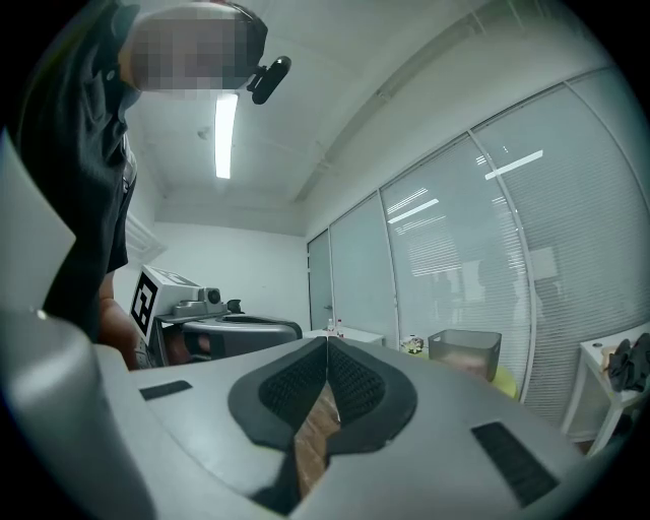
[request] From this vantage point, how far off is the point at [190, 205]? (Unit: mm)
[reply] Looks like 2259 millimeters.
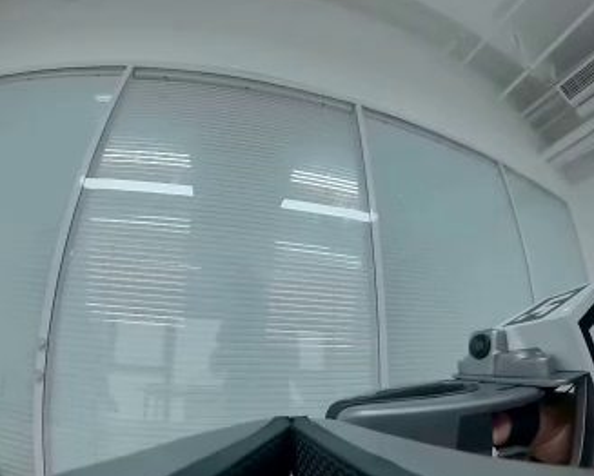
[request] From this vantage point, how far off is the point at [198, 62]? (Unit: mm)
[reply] Looks like 1181 millimeters.
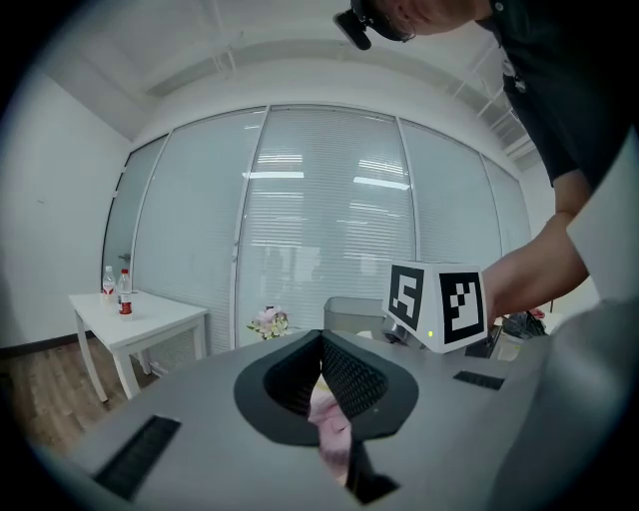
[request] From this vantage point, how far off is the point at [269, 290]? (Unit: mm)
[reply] Looks like 819 millimeters.
